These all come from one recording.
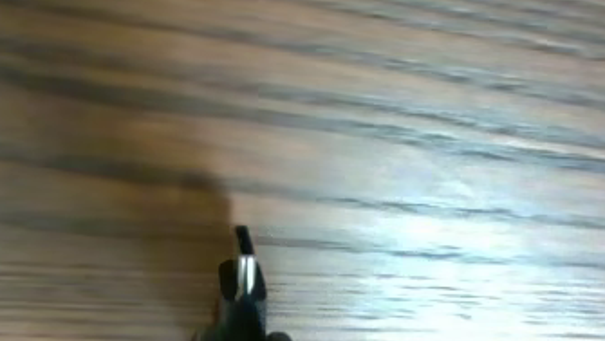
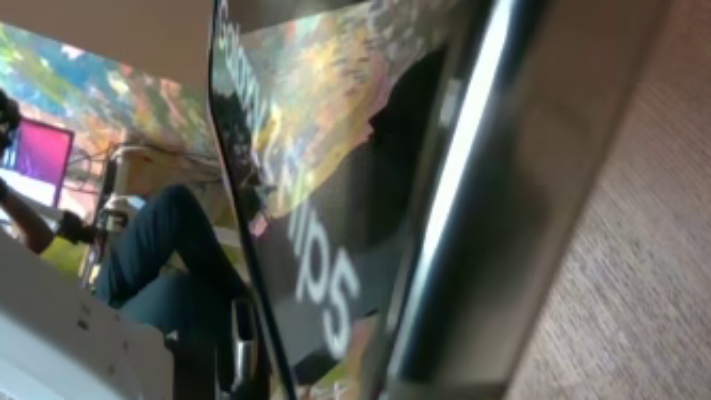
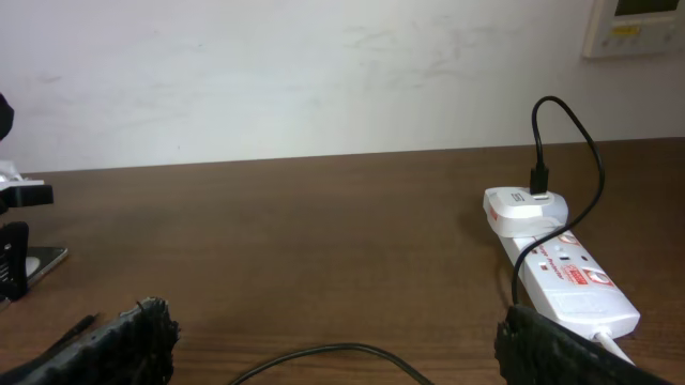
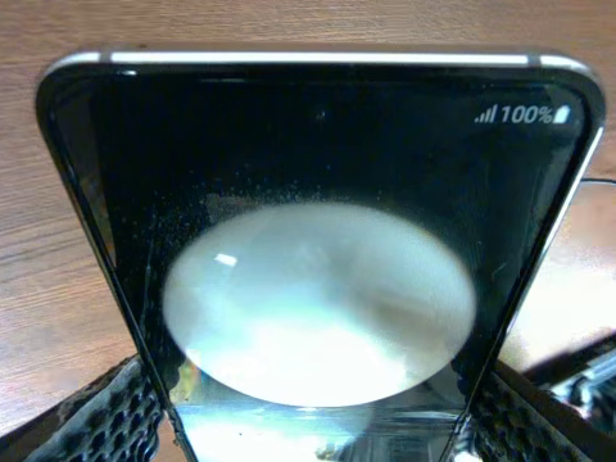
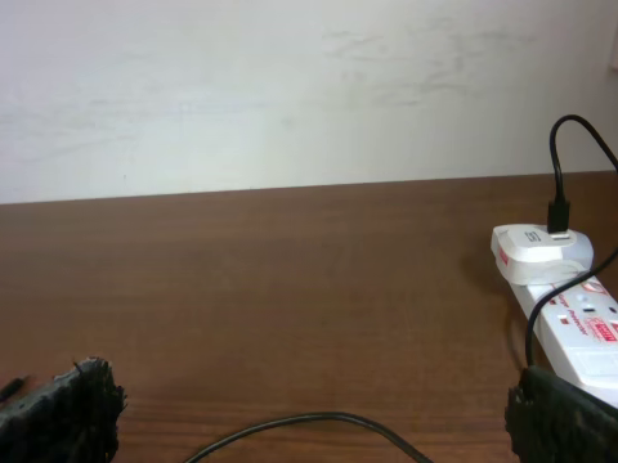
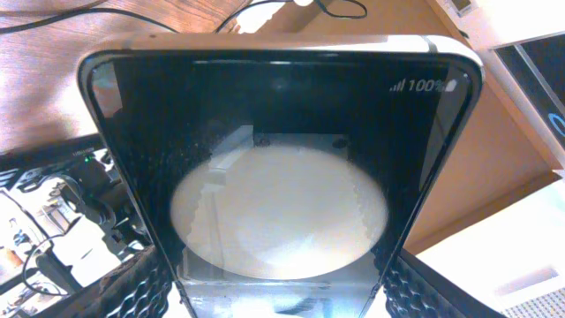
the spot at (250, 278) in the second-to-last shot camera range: 17 inches
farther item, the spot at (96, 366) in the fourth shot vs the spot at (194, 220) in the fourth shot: The spot at (96, 366) in the fourth shot
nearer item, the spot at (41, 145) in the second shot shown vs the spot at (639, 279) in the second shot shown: The spot at (639, 279) in the second shot shown
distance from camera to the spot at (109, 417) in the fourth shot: 3 inches
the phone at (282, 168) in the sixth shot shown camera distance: 3 inches
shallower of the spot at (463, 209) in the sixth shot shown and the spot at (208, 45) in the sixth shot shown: The spot at (208, 45) in the sixth shot shown
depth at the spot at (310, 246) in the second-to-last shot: 19 inches
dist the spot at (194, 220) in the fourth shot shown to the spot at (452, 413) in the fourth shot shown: 3 inches
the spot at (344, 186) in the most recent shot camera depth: 3 inches
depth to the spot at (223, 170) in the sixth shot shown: 3 inches
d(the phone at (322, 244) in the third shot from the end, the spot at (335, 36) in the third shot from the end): 9 inches
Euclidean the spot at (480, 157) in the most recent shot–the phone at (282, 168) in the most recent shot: 39 inches
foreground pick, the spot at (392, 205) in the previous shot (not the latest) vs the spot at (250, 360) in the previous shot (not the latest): The spot at (250, 360) in the previous shot (not the latest)
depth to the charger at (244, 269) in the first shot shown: 4 inches
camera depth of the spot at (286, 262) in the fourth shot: 3 inches
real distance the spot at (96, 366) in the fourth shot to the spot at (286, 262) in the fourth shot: 11 inches
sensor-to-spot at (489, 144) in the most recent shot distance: 33 inches
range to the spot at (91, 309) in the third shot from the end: 11 inches
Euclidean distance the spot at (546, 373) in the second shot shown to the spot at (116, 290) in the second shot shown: 61 inches
